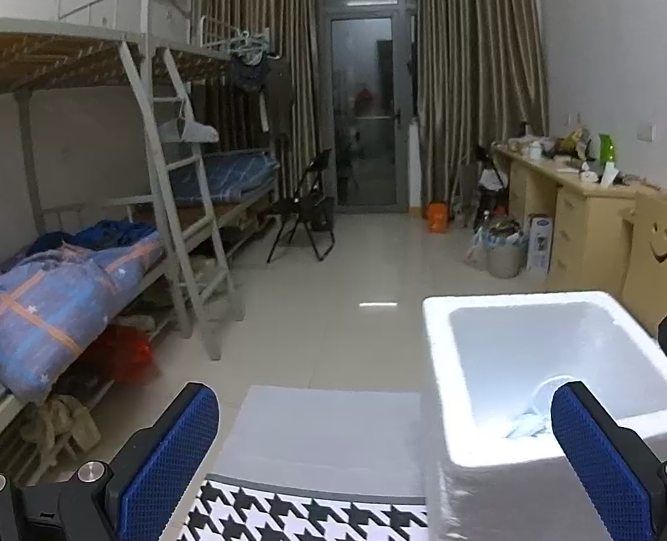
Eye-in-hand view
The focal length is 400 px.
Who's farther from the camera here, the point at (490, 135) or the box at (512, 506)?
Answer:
the point at (490, 135)
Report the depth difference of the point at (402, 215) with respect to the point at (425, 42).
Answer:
74 centimeters
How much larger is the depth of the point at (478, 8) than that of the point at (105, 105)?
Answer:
45 centimeters
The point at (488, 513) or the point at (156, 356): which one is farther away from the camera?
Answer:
the point at (156, 356)
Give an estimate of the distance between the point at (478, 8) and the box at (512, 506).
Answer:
386 centimeters
